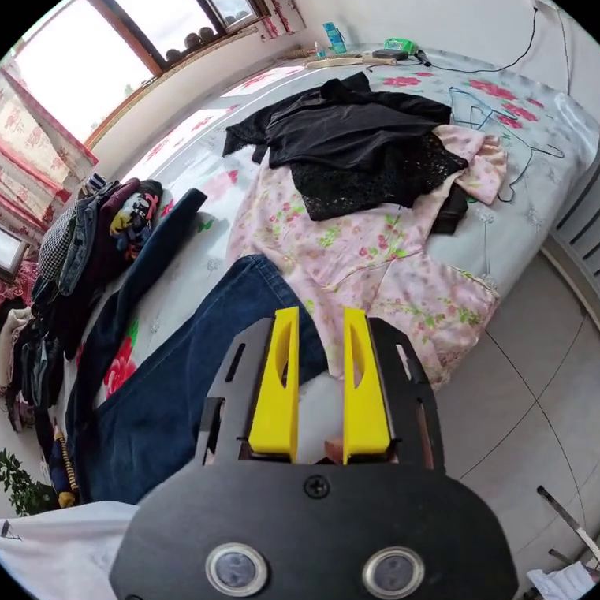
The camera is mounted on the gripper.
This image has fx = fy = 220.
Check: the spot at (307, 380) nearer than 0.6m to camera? yes
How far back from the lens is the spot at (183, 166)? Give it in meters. 0.706m
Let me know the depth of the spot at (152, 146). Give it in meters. 1.141m
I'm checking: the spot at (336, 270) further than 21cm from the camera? yes
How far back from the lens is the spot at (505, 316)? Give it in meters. 0.812m
